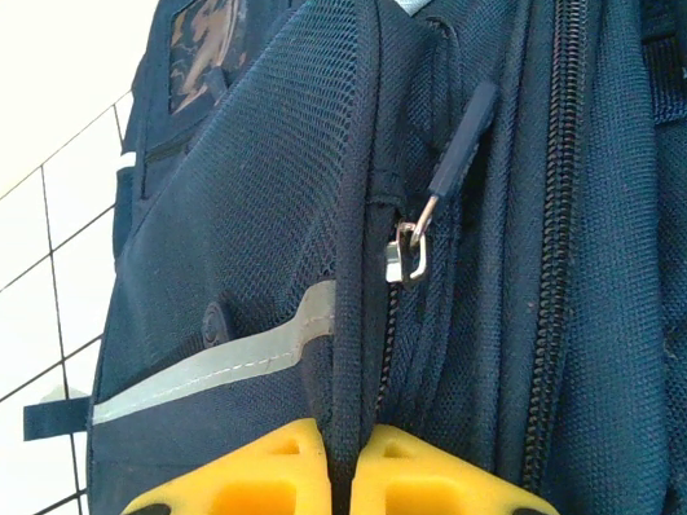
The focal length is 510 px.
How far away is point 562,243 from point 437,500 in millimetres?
47

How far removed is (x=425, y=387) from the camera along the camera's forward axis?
0.09 metres

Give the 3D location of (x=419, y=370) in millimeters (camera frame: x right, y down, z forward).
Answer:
(13, 20, 90)

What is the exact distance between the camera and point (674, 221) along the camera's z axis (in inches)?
4.09

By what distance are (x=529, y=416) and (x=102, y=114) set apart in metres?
0.47

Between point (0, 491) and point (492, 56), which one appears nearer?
point (492, 56)

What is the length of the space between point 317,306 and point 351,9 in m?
0.06

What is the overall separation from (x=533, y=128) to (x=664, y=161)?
38mm

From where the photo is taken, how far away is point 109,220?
40.7 cm

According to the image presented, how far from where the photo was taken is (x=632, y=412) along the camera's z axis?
84 millimetres

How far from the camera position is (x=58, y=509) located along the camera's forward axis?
0.35 metres

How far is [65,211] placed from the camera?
1.438 ft

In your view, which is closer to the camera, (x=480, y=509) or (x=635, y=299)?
(x=480, y=509)

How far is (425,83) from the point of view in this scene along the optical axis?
101 mm

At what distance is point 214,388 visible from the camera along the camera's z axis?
12.2cm

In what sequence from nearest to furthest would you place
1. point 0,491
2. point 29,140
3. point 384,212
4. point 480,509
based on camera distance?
point 480,509 < point 384,212 < point 0,491 < point 29,140

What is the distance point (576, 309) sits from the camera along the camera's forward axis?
0.293 feet

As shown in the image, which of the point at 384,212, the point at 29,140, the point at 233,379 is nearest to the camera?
the point at 384,212

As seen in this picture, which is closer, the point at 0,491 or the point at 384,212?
the point at 384,212

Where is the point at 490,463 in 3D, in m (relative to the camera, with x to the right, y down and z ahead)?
(0.024, 0.034, 0.083)

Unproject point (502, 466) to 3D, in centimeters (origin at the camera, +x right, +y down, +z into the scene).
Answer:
(2.6, 3.4, 8.3)

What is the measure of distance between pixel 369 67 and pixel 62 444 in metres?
0.39

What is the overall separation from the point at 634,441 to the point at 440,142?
2.41 inches
